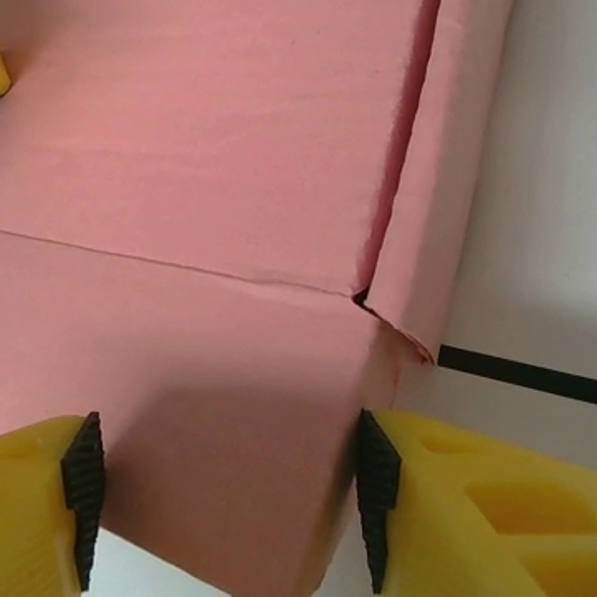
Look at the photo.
Where does the pink paper box at 181,83 sit laterally compared with the fingertips in metres?

0.008 metres to the left.

Which vertical way does the arm shift, in its camera's picture, to aim straight at the pink paper box at 181,83?

Up.

